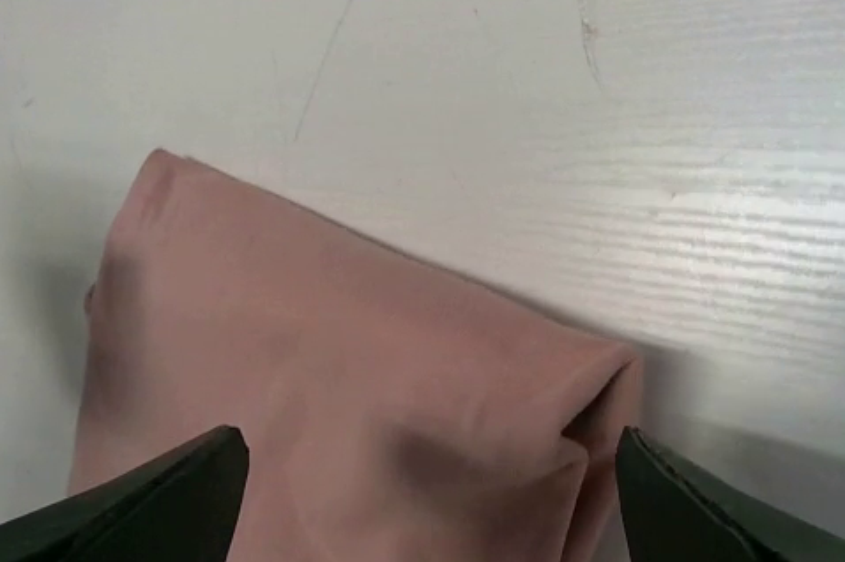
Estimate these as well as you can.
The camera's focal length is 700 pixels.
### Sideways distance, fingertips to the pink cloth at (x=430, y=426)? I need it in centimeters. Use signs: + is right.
-0.2

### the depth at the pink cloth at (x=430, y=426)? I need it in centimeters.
19.6

